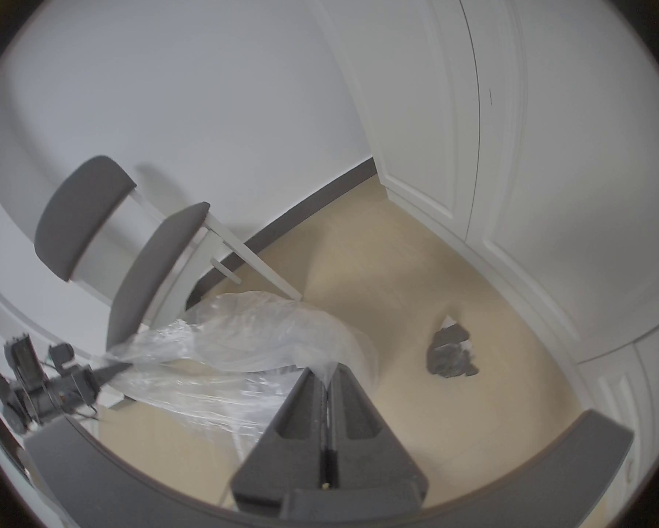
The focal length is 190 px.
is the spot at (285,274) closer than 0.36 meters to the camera No
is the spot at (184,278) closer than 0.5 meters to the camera Yes
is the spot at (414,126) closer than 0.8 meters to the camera Yes
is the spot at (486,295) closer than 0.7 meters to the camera Yes
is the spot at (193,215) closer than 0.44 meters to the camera Yes
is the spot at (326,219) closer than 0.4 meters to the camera No
